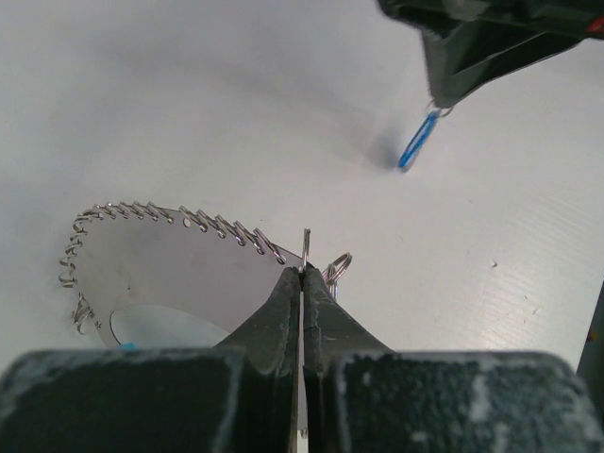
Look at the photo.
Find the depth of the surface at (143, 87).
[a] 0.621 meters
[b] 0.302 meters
[b] 0.302 meters
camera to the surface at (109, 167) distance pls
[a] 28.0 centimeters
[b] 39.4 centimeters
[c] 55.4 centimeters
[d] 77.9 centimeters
[a] 28.0 centimeters
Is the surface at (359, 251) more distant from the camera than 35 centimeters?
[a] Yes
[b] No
[b] No
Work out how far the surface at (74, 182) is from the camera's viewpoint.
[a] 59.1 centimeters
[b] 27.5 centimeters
[b] 27.5 centimeters
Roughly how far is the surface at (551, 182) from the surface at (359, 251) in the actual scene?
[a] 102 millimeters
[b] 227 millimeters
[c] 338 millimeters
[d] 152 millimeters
[d] 152 millimeters
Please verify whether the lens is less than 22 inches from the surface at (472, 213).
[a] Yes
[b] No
[a] Yes
